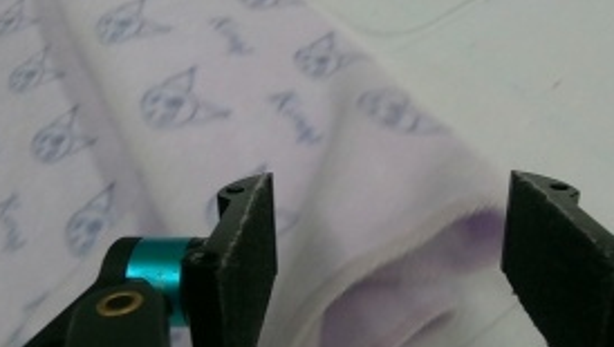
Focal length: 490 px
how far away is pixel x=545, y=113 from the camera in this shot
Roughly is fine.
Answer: 17 centimetres
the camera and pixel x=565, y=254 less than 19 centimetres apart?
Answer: Yes
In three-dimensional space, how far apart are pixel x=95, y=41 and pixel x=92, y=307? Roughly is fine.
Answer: 20 centimetres
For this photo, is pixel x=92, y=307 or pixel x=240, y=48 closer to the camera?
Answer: Pixel x=92, y=307
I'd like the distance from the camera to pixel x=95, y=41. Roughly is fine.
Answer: 24 centimetres
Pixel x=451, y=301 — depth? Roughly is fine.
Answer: 14 centimetres
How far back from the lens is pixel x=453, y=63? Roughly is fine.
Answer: 20 centimetres
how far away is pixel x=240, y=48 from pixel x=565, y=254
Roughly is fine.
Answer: 18 centimetres
